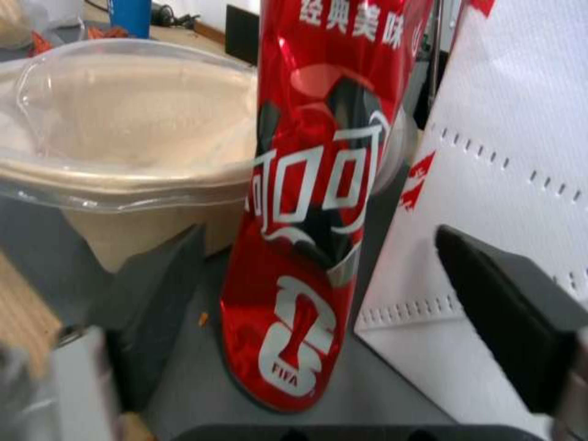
Need the farther of the spot at (x=51, y=266) and the can seen at (x=306, y=232) from the camera.
a) the spot at (x=51, y=266)
b) the can seen at (x=306, y=232)
a)
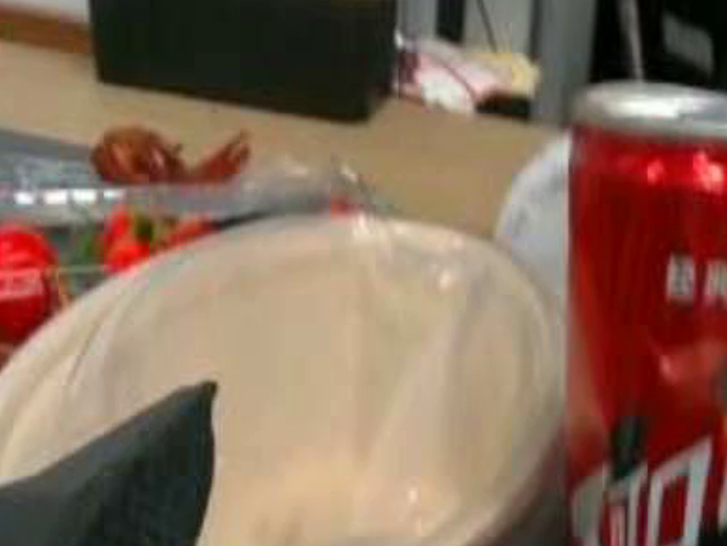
Need the farther of the red soda can seen at (x=669, y=475) and the beige oval bowl seen at (x=303, y=429) from the camera.
a) the red soda can
b) the beige oval bowl
b)
